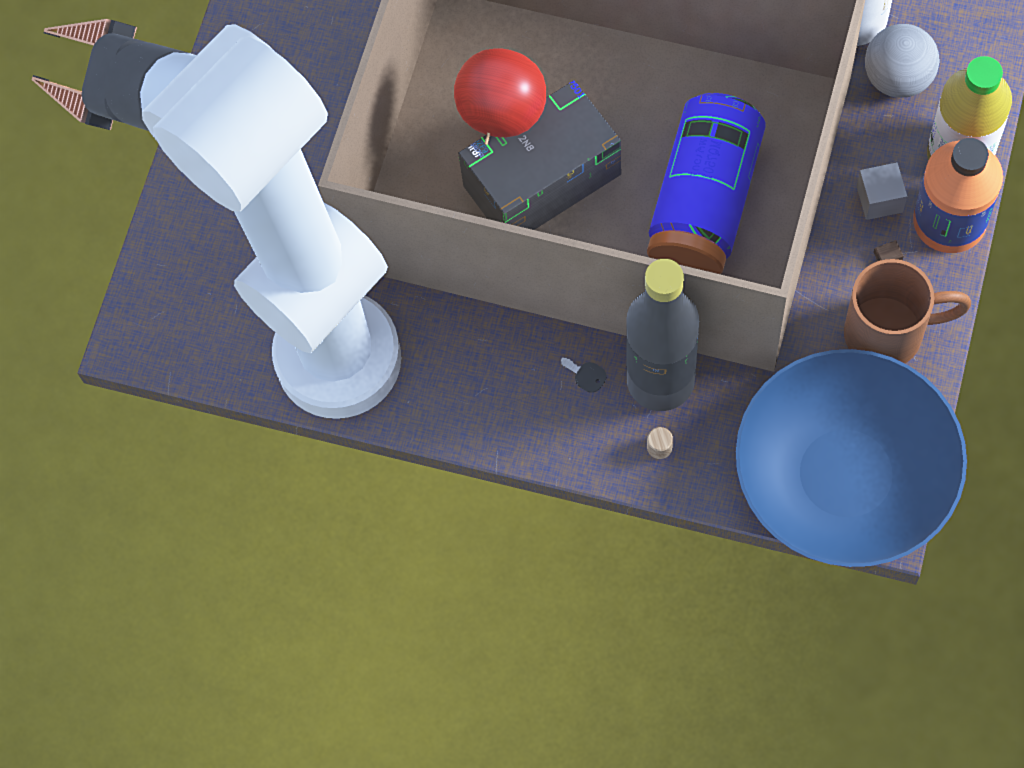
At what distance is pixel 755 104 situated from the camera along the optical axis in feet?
6.852

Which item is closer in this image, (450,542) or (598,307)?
(598,307)

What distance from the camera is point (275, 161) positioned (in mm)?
1609

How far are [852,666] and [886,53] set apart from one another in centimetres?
96.0

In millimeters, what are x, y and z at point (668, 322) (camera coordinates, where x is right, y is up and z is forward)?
(126, 50, 1833)

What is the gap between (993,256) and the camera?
9.599 ft

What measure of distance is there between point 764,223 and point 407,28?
367mm

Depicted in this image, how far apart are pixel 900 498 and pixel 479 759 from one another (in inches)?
36.86

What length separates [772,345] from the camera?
6.378ft

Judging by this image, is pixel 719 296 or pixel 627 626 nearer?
pixel 719 296

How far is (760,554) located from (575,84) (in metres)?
0.947

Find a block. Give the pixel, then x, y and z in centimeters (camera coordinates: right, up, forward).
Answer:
(881, 191), at (32.8, 17.1, 201.8)

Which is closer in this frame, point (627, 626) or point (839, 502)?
point (839, 502)

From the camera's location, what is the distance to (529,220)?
2.030m

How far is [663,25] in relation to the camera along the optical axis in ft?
6.858

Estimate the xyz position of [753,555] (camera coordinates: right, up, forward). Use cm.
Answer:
(29.8, -21.2, 280.3)

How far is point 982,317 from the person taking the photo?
9.506 feet

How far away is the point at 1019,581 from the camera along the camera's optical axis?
2775 mm
